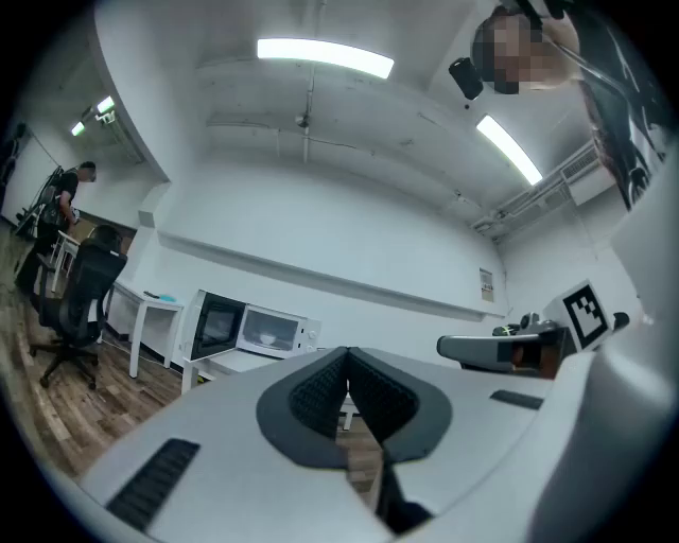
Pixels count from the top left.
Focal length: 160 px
Point to the microwave.
=> 271,330
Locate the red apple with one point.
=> no red apple visible
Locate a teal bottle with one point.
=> teal bottle not found
